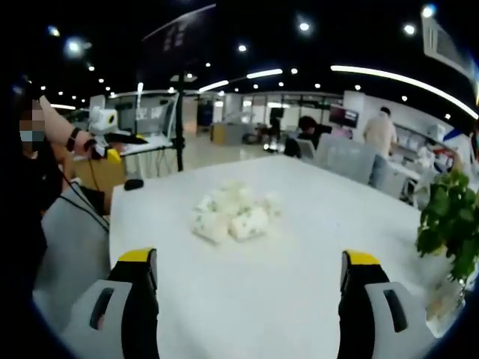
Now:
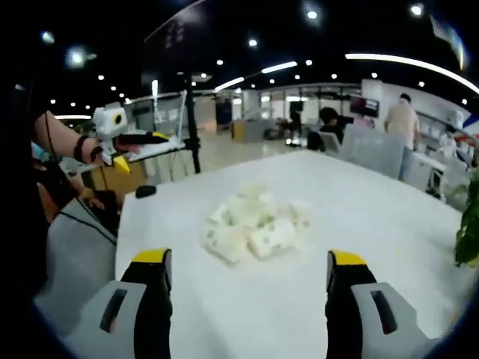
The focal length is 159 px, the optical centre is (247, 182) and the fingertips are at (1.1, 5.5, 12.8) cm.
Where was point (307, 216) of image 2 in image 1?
[278, 208]
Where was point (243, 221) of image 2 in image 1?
[225, 209]
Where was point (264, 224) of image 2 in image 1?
[242, 213]
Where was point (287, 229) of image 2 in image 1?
[262, 217]
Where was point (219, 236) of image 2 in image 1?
[206, 221]
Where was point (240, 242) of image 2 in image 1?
[223, 227]
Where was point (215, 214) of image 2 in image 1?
[201, 203]
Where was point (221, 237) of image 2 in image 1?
[207, 222]
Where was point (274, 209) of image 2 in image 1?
[251, 201]
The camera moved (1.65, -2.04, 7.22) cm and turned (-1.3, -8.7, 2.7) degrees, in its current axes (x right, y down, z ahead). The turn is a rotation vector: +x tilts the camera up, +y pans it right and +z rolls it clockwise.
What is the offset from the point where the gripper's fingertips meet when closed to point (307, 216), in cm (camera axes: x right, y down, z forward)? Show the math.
In image 1: (278, 208)
Lens distortion: too large to triangulate
Depth by eye ≈ 32.1 cm
Right of the camera ≈ 12.8 cm
Down from the camera ≈ 7.4 cm
Offset = (right, down, depth) − fingertips = (12.8, 7.4, 32.1) − (1.1, 5.5, 12.8) = (11.7, 1.9, 19.3) cm
Between the fingers? no
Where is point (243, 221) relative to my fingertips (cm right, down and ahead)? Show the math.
In image 1: (225, 209)
Lens distortion: too large to triangulate
Depth by eye ≈ 30.9 cm
Right of the camera ≈ -0.9 cm
Down from the camera ≈ 7.7 cm
Offset = (right, down, depth) − fingertips = (-0.9, 7.7, 30.9) − (1.1, 5.5, 12.8) = (-2.0, 2.2, 18.1) cm
Between the fingers? no
